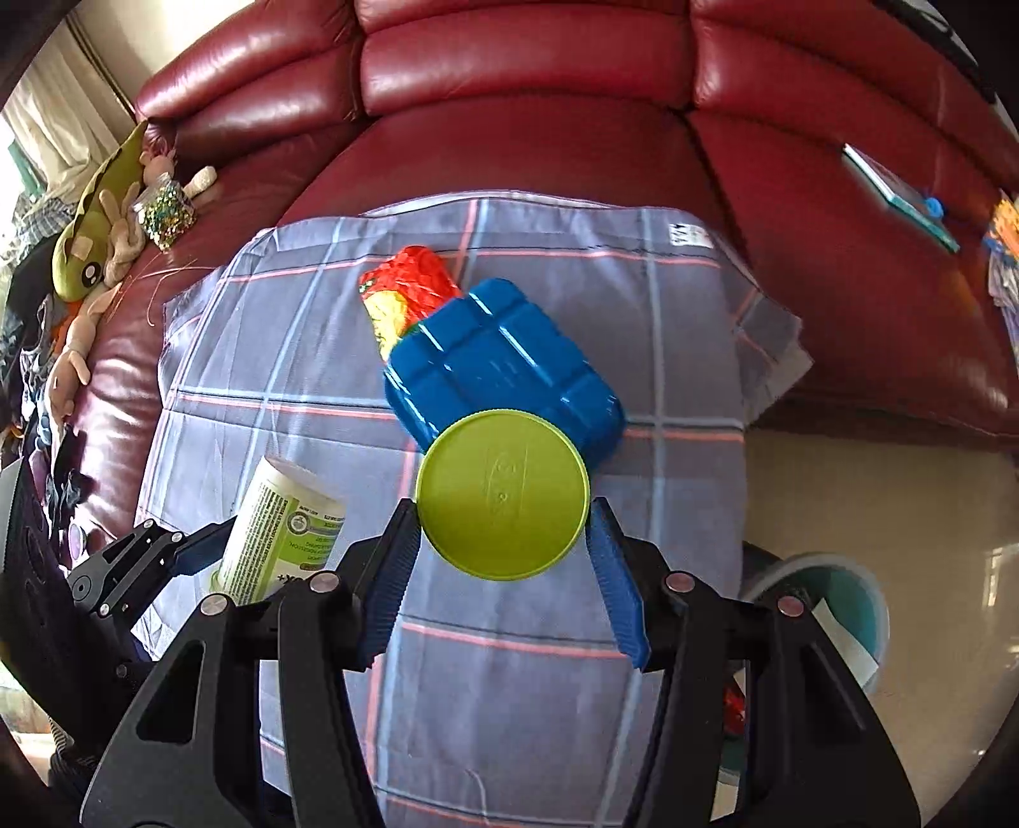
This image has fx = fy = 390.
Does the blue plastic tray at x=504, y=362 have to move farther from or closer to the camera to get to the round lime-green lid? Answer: Closer.
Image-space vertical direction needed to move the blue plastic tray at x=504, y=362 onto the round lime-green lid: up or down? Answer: Down.
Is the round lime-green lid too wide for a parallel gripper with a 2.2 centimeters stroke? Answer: Yes.
